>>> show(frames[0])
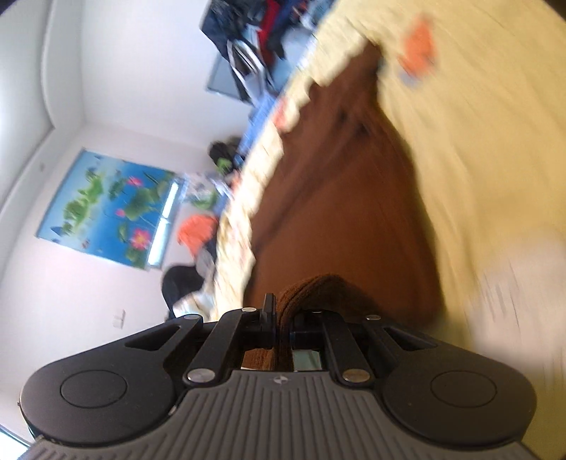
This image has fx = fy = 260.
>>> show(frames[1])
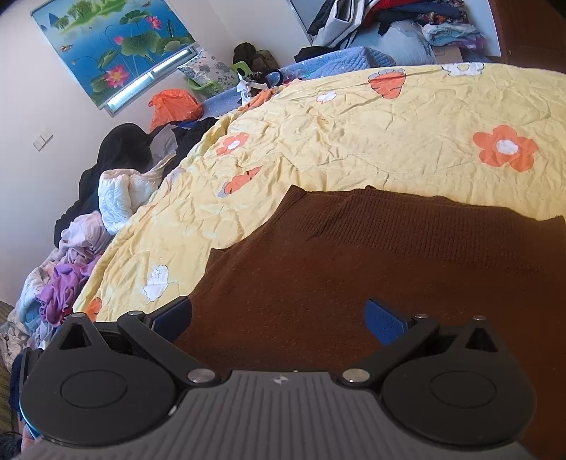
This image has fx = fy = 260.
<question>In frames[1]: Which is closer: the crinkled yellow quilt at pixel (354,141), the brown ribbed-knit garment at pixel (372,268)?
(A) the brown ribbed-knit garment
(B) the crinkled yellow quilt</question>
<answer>A</answer>
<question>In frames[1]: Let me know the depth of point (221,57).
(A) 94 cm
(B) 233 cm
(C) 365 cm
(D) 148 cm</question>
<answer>B</answer>
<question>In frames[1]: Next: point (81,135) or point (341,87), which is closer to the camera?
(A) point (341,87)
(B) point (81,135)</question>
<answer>A</answer>
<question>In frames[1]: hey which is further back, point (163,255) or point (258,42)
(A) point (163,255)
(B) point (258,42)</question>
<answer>B</answer>
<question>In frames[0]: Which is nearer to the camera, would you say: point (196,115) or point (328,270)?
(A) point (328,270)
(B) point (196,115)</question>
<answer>A</answer>
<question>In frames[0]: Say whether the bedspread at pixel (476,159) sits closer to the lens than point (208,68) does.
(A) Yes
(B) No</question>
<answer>A</answer>
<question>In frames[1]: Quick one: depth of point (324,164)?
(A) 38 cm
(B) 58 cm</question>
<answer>A</answer>
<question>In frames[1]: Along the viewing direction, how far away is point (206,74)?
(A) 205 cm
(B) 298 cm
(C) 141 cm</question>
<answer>A</answer>
